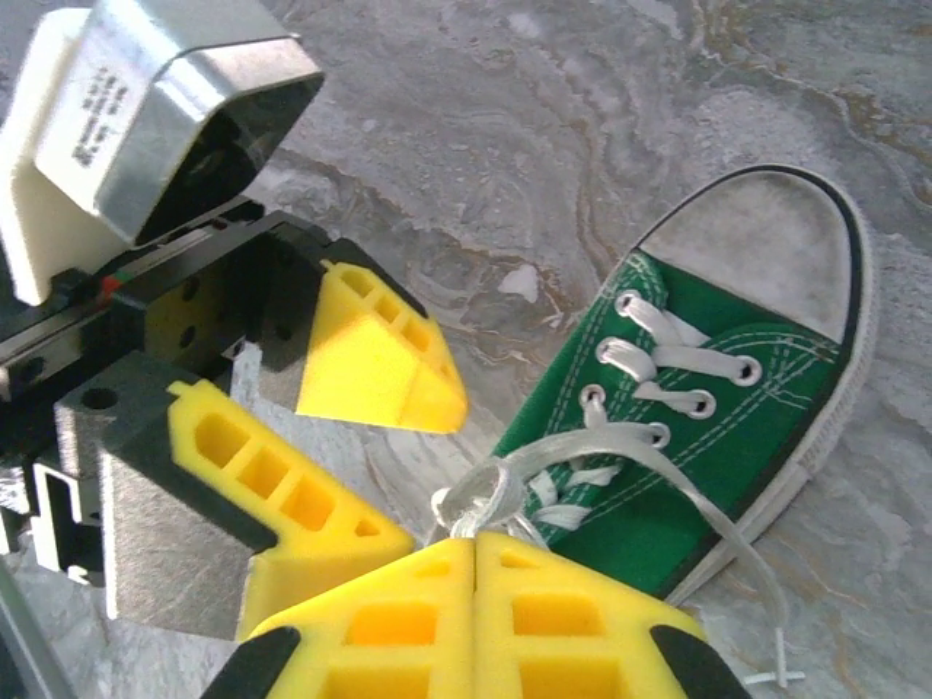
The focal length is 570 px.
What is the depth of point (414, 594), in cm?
7.2
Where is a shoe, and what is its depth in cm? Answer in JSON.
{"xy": [720, 350], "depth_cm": 17.7}
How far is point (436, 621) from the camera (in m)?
0.067
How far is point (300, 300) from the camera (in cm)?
17.6
